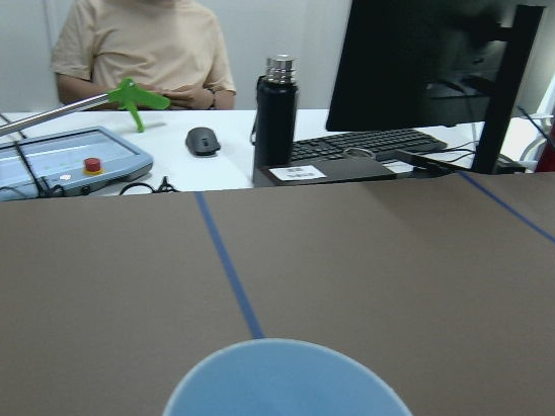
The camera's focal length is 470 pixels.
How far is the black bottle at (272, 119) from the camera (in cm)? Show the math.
True span ≈ 6.5 cm
Edge pixels: (256, 118), (294, 121)
Apparent span = √((294 - 256)² + (121 - 118)²) = 38 px
Depth = focal length · true span / apparent span = 470 · 6.5 / 38 = 80.4 cm
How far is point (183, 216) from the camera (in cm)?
54.3
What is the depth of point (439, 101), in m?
0.782
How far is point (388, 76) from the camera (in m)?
0.713
